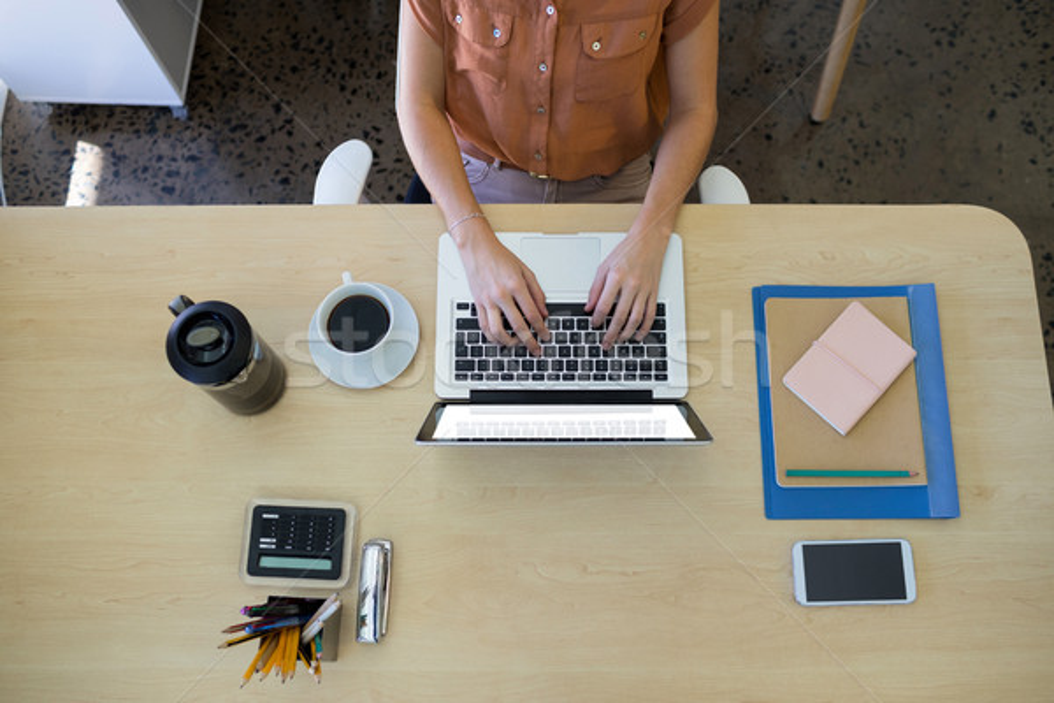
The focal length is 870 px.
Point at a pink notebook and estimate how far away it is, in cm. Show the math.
Pixel: (849, 368)
Edge pixels: (810, 406), (887, 327)
Size in pixels = √((887 − 810)² + (406 − 327)²) = 110 px
True size ≈ 14.4 cm
Distance from the camera = focal length × true size / size in pixels = 870 × 14.4 / 110 = 113.9 cm
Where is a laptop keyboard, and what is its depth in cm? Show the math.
Pixel: (559, 352)
Edge pixels: (454, 348), (666, 354)
Size in pixels = √((666 − 454)² + (354 − 348)²) = 212 px
True size ≈ 27.9 cm
Distance from the camera = focal length × true size / size in pixels = 870 × 27.9 / 212 = 114.5 cm
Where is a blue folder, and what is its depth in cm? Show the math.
Pixel: (928, 412)
Edge pixels: (868, 287), (868, 517)
Size in pixels = 517 − 287 = 230 px
True size ≈ 29.3 cm
Distance from the camera = focal length × true size / size in pixels = 870 × 29.3 / 230 = 110.8 cm
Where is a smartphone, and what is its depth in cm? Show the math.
Pixel: (854, 572)
Edge pixels: (794, 572), (914, 572)
Size in pixels = 914 − 794 = 120 px
True size ≈ 14.8 cm
Distance from the camera = focal length × true size / size in pixels = 870 × 14.8 / 120 = 107.3 cm
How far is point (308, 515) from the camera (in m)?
1.098
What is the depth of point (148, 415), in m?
1.143
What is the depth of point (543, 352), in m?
1.142
